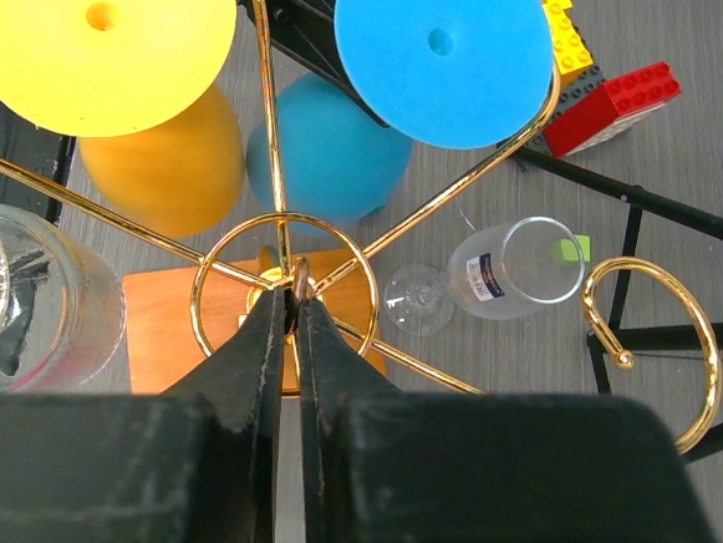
> Is the blue disc located at (444,41) within a radius of 20 cm around the gripper fingertips? Write 1 for yes and 0 for no.
1
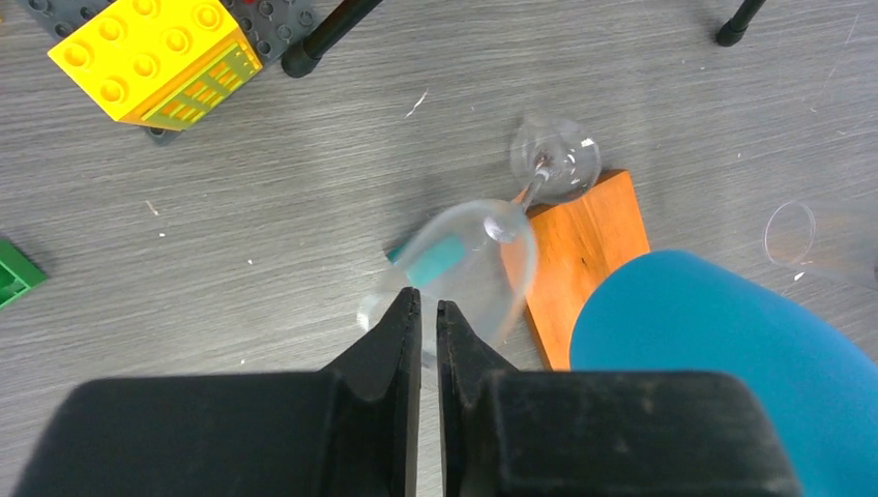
> Is the green brick within a radius of 38 cm around the gripper fingertips? Write 1 for yes and 0 for no.
1
